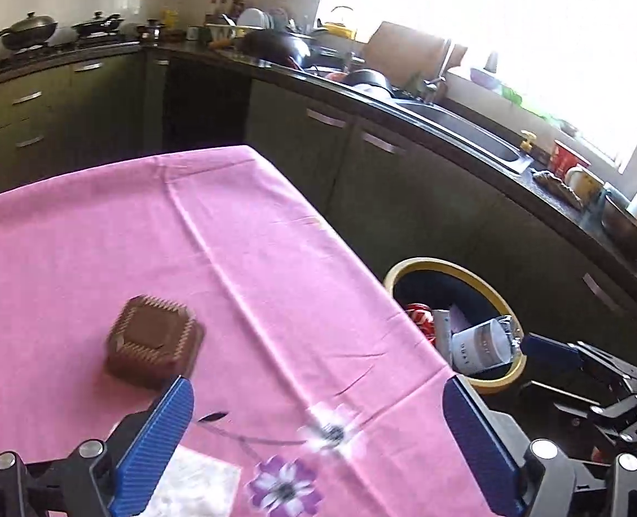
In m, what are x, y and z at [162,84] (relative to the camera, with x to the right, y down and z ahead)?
(-0.711, -0.822, 1.300)

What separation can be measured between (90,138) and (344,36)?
1.291 m

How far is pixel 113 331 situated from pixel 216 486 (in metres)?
0.128

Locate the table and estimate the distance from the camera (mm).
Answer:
[100,232], 315 mm

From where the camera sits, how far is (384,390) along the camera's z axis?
0.254 metres

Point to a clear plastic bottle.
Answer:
(483, 341)

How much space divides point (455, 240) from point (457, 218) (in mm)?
54

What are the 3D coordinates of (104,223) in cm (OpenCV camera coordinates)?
(-24.0, -4.5, 32.7)

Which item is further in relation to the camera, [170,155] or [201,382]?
[170,155]

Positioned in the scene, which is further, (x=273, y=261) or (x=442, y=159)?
(x=442, y=159)

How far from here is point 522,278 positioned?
646 millimetres

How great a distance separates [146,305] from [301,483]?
0.168 metres

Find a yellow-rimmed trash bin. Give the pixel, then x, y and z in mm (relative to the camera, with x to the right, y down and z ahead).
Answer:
(447, 265), at (202, 8, 508)

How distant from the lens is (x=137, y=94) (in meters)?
1.416

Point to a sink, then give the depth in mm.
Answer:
[469,130], 980 mm

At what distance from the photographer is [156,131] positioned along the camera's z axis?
1480 mm

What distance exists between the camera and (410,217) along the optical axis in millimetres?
793

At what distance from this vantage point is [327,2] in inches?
49.55

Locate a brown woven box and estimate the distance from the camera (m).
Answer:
[154,341], 0.208 m

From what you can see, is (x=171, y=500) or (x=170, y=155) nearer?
(x=171, y=500)

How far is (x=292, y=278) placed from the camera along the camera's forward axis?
33.2 cm

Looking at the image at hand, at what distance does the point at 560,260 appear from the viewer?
0.572 m
